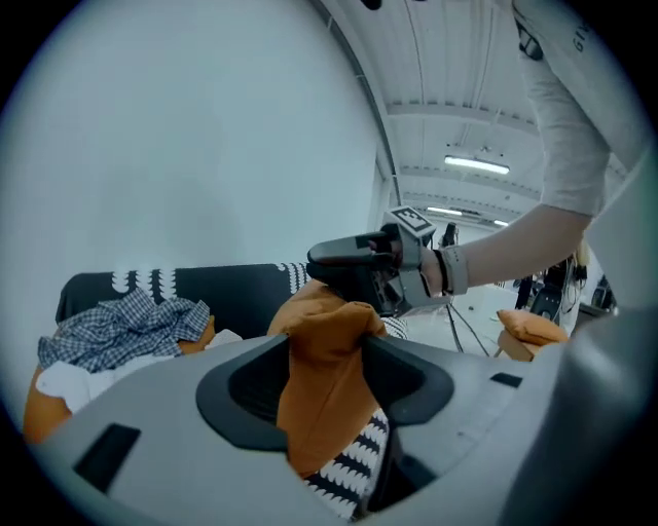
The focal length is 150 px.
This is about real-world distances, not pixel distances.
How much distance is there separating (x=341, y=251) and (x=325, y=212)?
3.140 feet

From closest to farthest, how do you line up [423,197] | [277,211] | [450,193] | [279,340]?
[279,340] < [277,211] < [450,193] < [423,197]

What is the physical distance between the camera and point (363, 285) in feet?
0.687

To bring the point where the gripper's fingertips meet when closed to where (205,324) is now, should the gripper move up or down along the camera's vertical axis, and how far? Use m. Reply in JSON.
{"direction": "down", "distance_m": 0.120}

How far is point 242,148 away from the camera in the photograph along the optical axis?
486 mm

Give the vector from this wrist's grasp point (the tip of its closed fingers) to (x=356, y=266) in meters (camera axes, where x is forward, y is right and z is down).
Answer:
(0.093, 0.029, -0.045)

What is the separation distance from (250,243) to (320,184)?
0.630m

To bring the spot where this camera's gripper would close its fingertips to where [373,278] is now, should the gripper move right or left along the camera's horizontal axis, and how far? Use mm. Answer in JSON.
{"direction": "right", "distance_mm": 54}

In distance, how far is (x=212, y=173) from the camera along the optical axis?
1.382 ft

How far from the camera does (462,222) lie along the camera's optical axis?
4245mm

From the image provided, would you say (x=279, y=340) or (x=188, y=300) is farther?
(x=188, y=300)

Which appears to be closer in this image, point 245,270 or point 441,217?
point 245,270

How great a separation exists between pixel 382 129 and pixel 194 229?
2879mm

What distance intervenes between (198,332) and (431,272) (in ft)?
1.691

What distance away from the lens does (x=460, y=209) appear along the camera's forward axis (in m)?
3.922

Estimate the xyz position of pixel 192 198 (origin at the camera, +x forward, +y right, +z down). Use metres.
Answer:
(0.388, -0.438, -0.201)

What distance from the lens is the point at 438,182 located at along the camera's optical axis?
10.594 ft

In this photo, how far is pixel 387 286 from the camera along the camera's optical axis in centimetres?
18.9

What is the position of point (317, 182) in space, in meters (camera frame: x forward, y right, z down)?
(0.942, -0.072, -0.509)

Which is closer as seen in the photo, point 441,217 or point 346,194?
point 346,194

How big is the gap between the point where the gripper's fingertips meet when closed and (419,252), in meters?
0.146

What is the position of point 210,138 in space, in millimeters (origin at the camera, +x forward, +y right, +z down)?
(372, -406, -423)

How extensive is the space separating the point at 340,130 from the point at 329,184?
20.68 inches

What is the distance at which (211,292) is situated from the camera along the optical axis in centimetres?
42.9

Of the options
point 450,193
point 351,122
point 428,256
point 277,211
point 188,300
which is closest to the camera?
point 428,256

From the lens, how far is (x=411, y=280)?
0.573 ft

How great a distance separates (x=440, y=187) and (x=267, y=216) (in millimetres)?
4690
